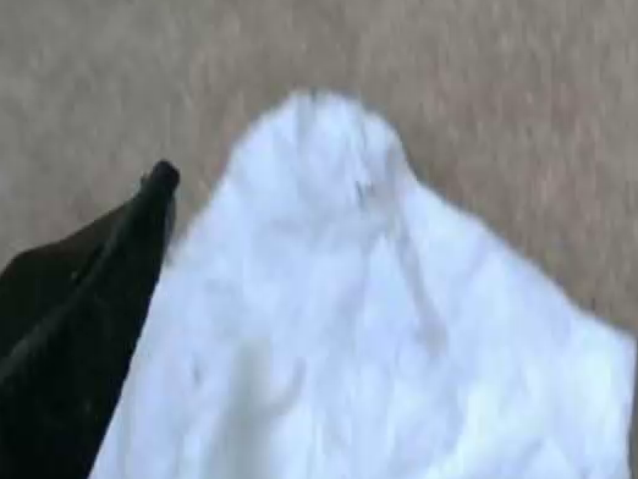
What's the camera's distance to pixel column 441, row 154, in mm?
193 mm.

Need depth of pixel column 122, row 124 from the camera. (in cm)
20.1 cm.

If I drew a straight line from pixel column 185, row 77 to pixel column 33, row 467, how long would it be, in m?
0.139 m.

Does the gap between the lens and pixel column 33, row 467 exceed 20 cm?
No.

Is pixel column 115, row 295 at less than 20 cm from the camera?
Yes.

